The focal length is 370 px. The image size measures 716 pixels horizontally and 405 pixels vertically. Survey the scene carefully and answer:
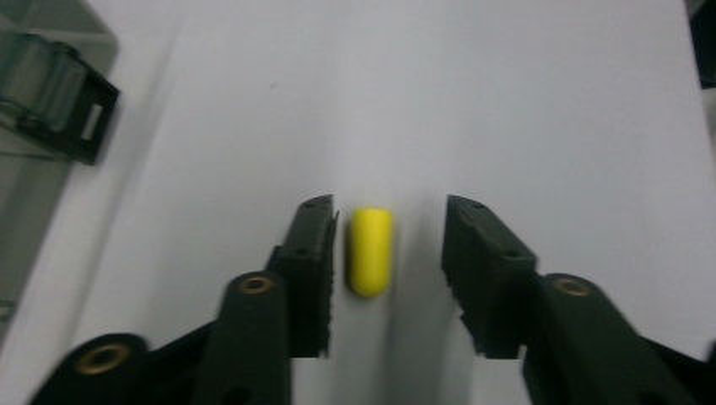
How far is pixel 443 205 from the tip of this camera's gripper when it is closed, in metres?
0.020

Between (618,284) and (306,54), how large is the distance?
0.424ft

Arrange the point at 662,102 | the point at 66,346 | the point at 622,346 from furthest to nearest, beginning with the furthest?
the point at 662,102 > the point at 66,346 > the point at 622,346

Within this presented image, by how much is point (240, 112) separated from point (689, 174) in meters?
0.154

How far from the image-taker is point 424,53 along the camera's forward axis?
0.136 m

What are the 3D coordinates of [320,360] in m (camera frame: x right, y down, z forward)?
(-0.011, 0.045, 0.105)

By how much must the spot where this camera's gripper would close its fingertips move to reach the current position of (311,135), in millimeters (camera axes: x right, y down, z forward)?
(-25, -30, 12)

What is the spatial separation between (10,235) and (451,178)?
0.138 m

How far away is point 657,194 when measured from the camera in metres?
0.120

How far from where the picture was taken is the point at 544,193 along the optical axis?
4.72 inches

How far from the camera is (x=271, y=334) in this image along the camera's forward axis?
0.054 meters

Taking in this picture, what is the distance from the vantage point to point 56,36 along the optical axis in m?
0.132

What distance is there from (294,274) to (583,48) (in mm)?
139

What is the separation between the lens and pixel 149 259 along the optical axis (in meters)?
0.113

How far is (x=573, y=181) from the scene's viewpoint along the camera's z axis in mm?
121

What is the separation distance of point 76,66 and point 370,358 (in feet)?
0.388

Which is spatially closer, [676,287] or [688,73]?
[676,287]

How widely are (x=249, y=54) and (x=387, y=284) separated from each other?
0.319ft

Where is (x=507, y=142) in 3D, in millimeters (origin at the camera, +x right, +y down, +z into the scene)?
(51, -21, 125)

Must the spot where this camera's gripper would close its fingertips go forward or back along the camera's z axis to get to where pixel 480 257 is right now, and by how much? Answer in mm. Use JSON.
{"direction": "back", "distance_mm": 39}

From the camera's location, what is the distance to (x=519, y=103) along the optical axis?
5.10 inches

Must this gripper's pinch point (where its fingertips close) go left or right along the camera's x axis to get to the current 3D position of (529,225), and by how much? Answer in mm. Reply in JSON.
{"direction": "right", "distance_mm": 45}

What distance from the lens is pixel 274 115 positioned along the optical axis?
128 mm

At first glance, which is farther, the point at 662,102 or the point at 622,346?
the point at 662,102

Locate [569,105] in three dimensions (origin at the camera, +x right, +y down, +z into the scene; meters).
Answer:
(0.075, -0.035, 0.130)

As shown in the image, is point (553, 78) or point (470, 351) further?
point (553, 78)

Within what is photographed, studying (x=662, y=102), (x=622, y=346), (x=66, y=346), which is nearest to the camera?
(x=622, y=346)
